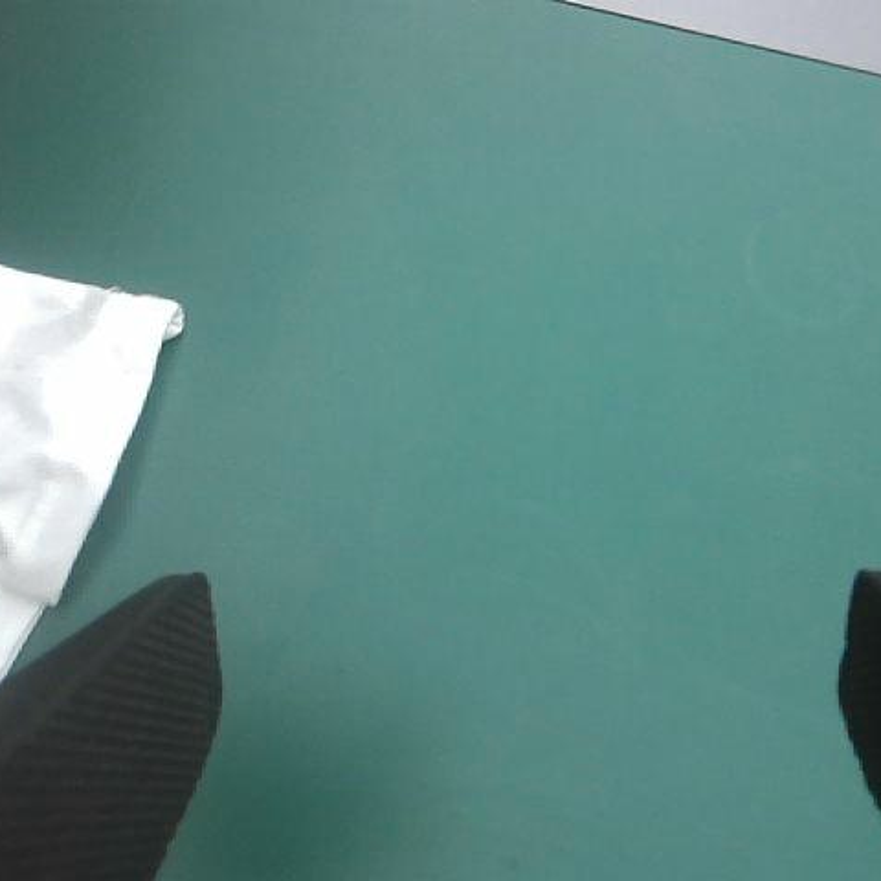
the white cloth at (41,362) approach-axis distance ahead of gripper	202 mm
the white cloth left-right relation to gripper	Left
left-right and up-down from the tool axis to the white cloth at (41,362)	Left 169 mm / down 29 mm
